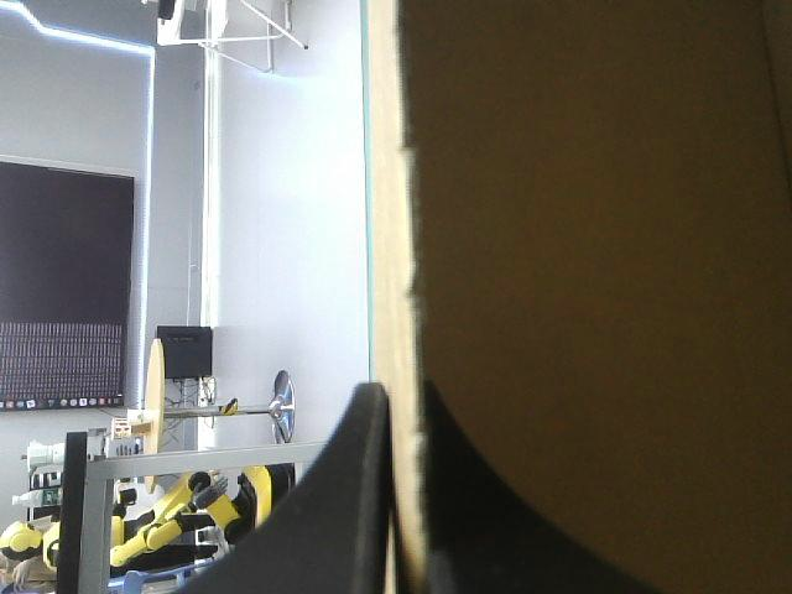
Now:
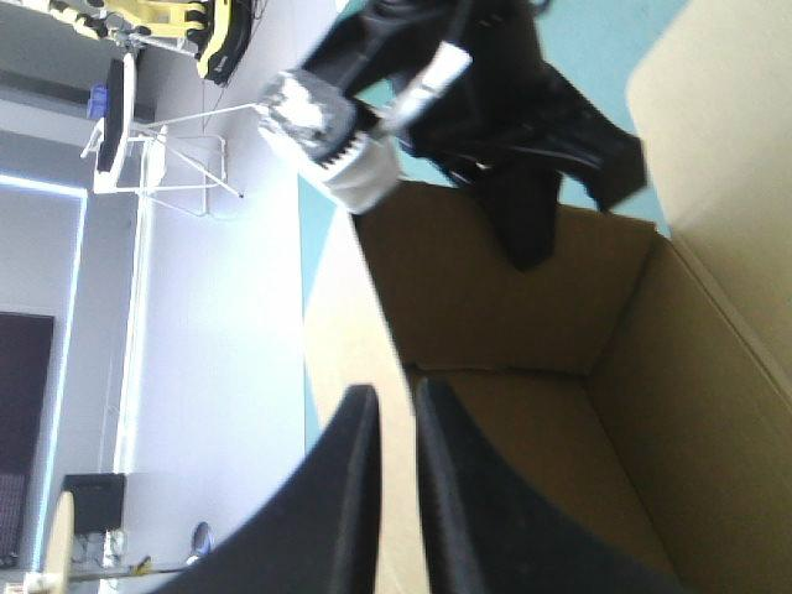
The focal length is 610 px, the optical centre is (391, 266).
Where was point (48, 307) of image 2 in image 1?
[127, 168]
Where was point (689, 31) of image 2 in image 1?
out of view
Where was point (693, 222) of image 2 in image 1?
out of view
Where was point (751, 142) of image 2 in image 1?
out of view
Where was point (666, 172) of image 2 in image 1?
out of view
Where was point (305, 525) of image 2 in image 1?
on the gripper
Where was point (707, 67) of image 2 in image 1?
out of view
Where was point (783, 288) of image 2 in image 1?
out of view
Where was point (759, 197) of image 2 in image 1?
out of view
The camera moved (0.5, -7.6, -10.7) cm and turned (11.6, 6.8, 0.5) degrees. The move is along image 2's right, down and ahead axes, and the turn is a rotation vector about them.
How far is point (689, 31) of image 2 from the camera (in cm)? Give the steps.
In image 1: out of view, so can't triangulate
Depth by eye ≈ 35.2 cm
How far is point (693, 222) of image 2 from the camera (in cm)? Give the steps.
In image 1: out of view, so can't triangulate
Depth by eye ≈ 33.3 cm
